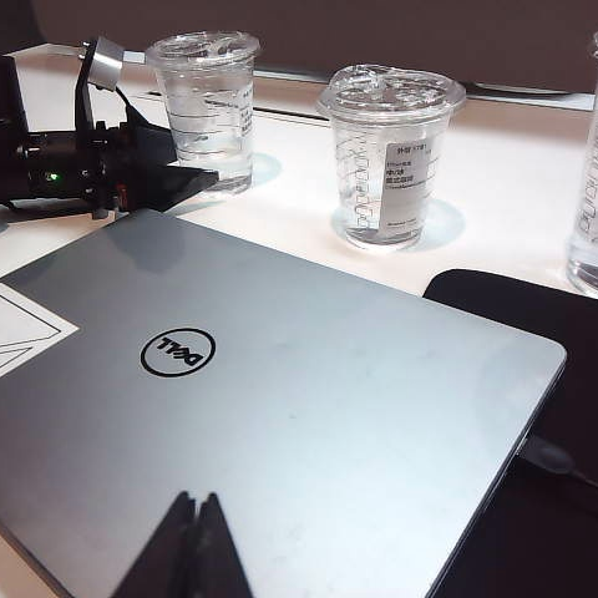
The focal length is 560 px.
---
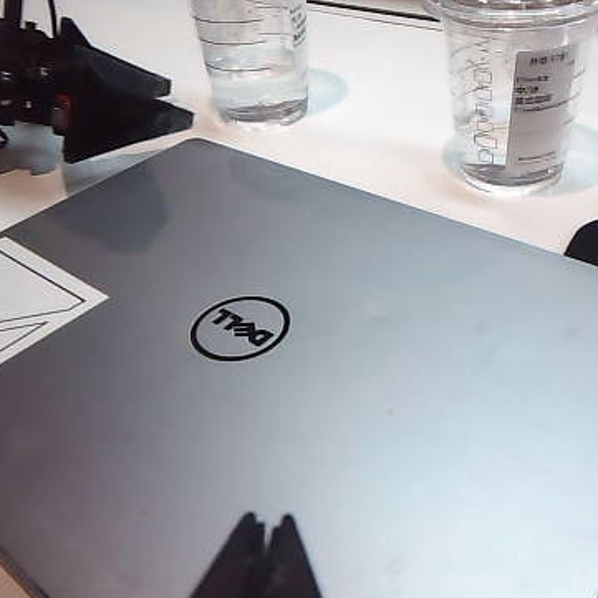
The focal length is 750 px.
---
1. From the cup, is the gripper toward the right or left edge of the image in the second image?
Left
